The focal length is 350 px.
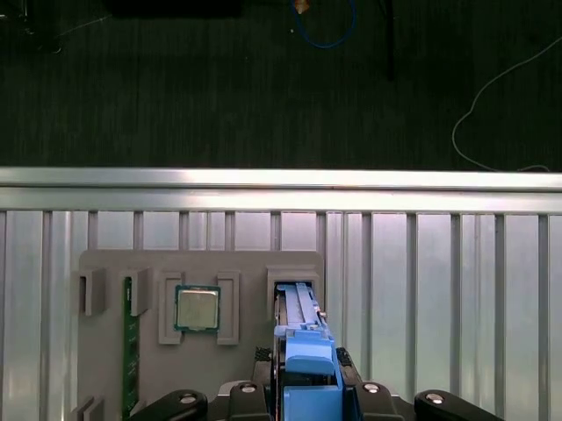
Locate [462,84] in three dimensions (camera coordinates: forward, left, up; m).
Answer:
(1.156, -0.608, 0.436)

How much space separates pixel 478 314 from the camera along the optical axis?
0.997 feet

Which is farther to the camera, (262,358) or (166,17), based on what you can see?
(166,17)

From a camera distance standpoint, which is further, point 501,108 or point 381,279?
point 501,108

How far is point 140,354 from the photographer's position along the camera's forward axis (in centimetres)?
28.9

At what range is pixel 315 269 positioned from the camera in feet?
0.963

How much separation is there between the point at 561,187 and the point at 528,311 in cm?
11.5

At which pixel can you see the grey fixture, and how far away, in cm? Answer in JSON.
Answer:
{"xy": [246, 262], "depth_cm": 29.3}

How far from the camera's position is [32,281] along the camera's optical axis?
29.5 centimetres

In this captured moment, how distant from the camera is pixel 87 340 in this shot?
289 millimetres

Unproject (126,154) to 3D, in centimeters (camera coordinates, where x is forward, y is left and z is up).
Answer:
(110.7, 49.4, 19.1)

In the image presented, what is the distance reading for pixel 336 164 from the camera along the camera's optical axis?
3.694 feet

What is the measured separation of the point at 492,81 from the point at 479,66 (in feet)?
0.221

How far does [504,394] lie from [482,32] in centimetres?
126.6

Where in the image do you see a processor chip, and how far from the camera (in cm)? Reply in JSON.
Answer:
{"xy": [198, 307], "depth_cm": 27.9}

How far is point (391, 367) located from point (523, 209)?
0.183 metres

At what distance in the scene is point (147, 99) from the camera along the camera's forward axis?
111.4cm

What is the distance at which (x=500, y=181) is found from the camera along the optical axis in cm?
30.5

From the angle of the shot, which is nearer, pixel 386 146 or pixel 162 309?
pixel 162 309

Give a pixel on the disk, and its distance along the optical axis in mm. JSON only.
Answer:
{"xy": [304, 346], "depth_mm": 134}
